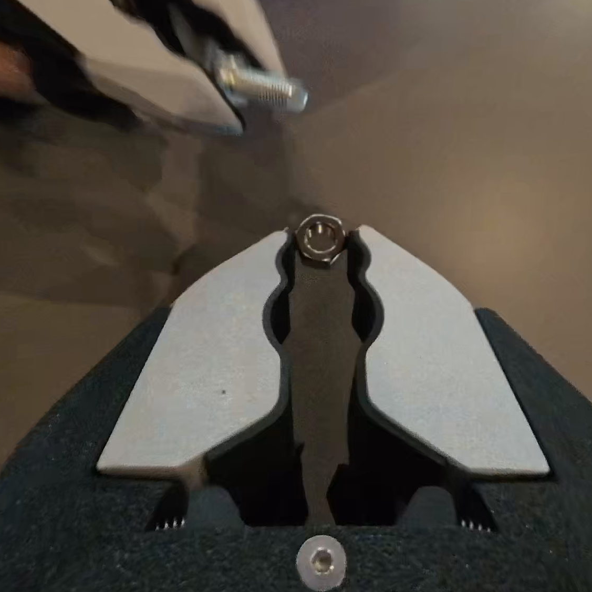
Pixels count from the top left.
What's the depth to the spot at <91, 441> (cm)? Format: JSON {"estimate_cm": 6.9}
What's the 3D distance the nut located at <319, 240> to the spot at <474, 490> (cm)? Format: JSON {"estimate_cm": 9.7}
Distance from camera: which is greater, the nut located at <319, 240> or the spot at <63, 382>? Format: JSON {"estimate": "spot at <63, 382>"}
Estimate how far from the lens the spot at <507, 333> is. Answer in cm. Format: JSON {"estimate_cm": 8.4}
Along the viewing direction, how far away is the spot at <503, 86> (cm)? Format: JSON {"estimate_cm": 27.8}
What distance separates the spot at <73, 26> from the camera (cm)? Format: JSON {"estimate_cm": 14.5}
Is the spot at <474, 490> or is the spot at <313, 386> the farther one from the camera? Format: JSON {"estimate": "spot at <313, 386>"}
